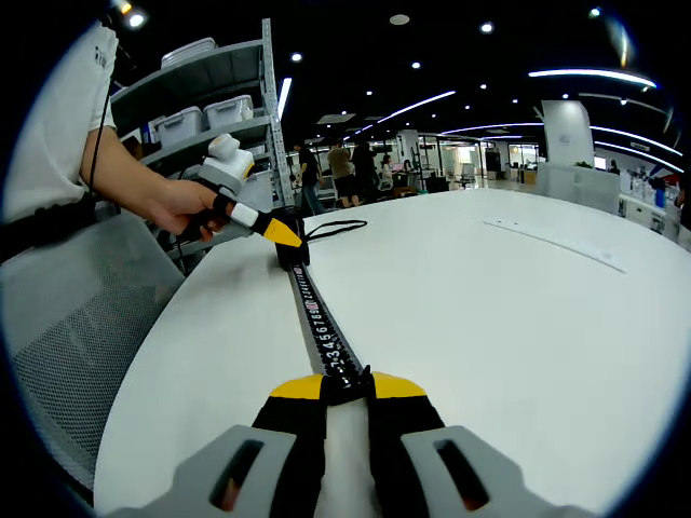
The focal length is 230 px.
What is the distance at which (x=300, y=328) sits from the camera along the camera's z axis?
0.617 feet

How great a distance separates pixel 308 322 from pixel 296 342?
20mm

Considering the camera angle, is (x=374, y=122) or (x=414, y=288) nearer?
(x=414, y=288)

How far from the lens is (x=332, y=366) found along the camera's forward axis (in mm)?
122

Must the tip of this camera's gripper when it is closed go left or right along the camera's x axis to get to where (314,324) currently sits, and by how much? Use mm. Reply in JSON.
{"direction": "left", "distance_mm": 31}

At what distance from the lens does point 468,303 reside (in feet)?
0.584

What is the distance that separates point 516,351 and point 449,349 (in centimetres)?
5.0

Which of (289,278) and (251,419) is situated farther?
(289,278)

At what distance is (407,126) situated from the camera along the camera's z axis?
5.378 m

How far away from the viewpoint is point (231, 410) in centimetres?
11.0

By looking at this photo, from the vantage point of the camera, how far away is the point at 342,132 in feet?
18.151

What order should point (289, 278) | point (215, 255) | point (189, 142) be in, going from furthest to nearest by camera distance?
point (189, 142), point (215, 255), point (289, 278)

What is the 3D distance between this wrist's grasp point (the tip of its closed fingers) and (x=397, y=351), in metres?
0.036

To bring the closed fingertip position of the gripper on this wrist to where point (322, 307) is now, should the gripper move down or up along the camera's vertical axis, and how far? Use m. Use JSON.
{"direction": "up", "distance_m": 0.026}

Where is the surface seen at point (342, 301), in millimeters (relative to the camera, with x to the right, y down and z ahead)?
(-6, 34, 219)

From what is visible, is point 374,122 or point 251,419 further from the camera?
point 374,122

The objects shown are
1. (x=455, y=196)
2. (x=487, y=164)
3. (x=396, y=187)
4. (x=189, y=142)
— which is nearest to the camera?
(x=455, y=196)

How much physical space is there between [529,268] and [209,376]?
33.7cm

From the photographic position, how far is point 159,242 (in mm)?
979

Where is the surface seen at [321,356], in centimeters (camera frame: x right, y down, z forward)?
(-1.7, 5.6, 13.3)

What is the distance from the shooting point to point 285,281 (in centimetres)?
28.5

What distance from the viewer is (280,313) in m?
0.215

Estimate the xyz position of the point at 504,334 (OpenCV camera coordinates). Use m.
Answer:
(0.114, 0.050, 0.134)

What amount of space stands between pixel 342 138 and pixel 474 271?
6.480 m

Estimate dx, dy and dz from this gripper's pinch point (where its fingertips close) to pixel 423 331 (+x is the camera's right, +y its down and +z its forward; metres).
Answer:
(0.052, -0.013, 0.034)

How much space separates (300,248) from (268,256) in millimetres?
127

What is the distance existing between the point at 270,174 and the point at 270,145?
0.436 metres
